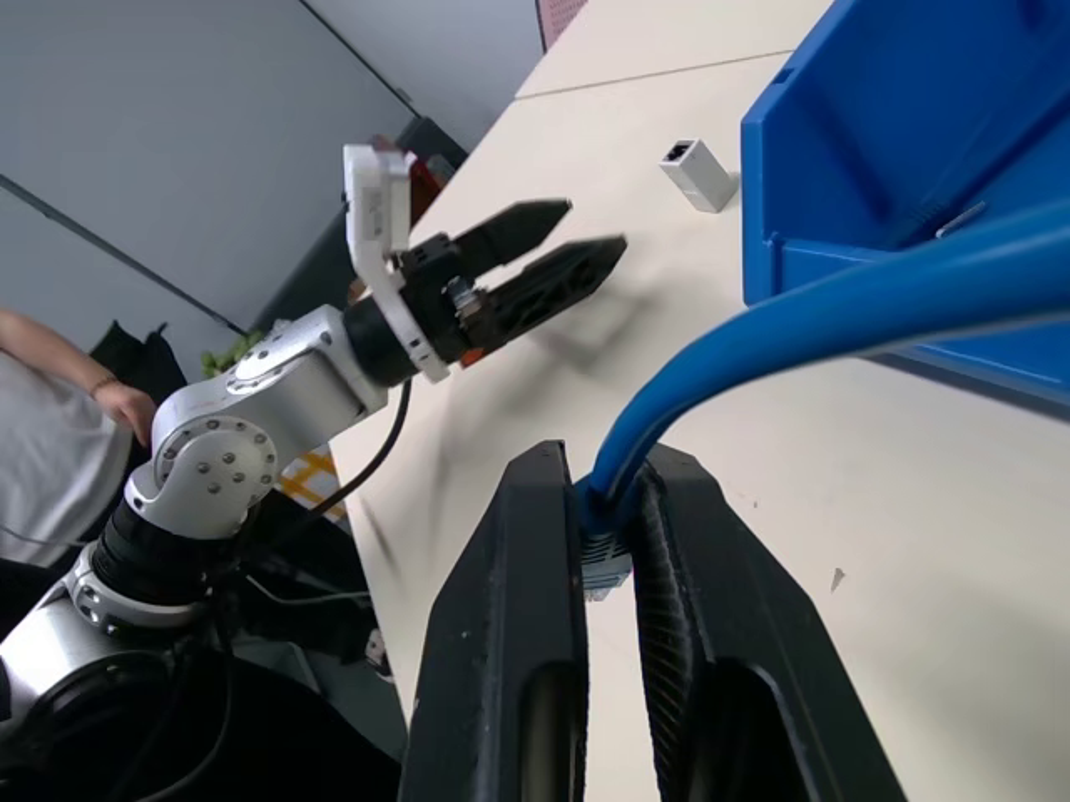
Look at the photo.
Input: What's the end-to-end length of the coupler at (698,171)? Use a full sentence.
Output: The span of the coupler at (698,171) along its longest direction is 3.9 centimeters.
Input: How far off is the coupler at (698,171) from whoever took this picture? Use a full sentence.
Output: The camera depth at the coupler at (698,171) is 32.2 centimeters.
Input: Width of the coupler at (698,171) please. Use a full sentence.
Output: In reality, the coupler at (698,171) is 2.2 centimeters wide.
